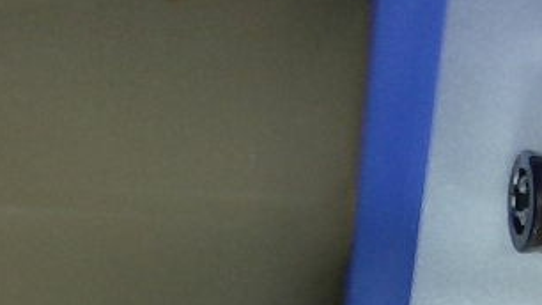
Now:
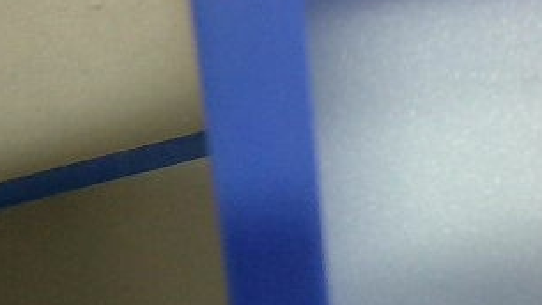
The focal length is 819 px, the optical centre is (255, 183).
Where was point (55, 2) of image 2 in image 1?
out of view
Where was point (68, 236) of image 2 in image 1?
out of view
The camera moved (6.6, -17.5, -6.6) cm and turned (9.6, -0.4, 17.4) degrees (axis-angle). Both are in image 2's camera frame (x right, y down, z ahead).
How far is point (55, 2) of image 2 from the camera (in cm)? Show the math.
Match in image 1: out of view, so can't triangulate
Depth ~ 30.9 cm
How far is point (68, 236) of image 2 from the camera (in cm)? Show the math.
Match in image 1: out of view, so can't triangulate
Depth ~ 31.9 cm
